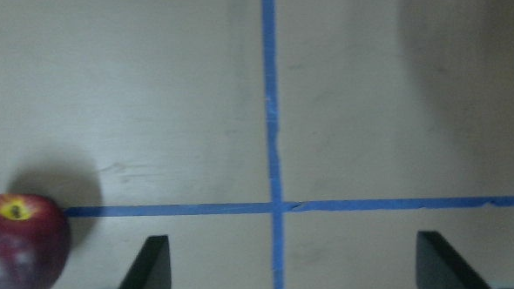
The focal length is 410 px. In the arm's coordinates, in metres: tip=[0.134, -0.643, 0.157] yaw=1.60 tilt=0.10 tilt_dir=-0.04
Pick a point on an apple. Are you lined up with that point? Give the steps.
Apple: at (25, 233)
Going straight down, the gripper lands at: (277, 126)
Gap right in the image: about -0.188 m
Gap up in the image: about -0.068 m
Image right, in the arm's axes = (cos(yaw), sin(yaw)) = (cos(1.60), sin(1.60)) = (-0.029, 1.000)
Image up, in the arm's axes = (-sin(yaw), cos(yaw)) = (-1.000, -0.029)
Move = gap right * image right + gap up * image up = -0.188 * (-0.029, 1.000) + (-0.068) * (-1.000, -0.029) = (0.073, -0.186) m
Target = tip + move = (0.134, -0.643) + (0.073, -0.186) = (0.207, -0.829) m
Distance to move = sqrt(0.073^2 + (-0.186)^2) = 0.200 m
Lined up (within 0.02 m)? 0.200 >= 0.02, so no
